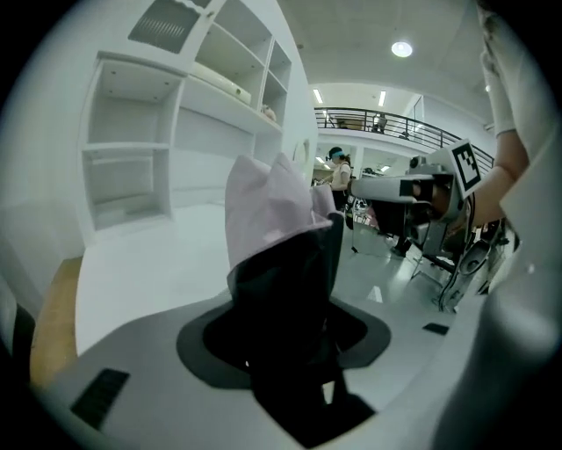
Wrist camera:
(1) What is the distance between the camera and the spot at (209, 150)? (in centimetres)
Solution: 65.3 cm
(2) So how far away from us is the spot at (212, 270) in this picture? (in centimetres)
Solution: 21.3 cm
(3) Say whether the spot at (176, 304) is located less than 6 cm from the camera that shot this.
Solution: No
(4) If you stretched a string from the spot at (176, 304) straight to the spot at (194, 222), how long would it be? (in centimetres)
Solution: 34.5 cm
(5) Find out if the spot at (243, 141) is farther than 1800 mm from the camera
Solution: No
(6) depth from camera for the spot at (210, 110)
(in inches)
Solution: 19.7 in
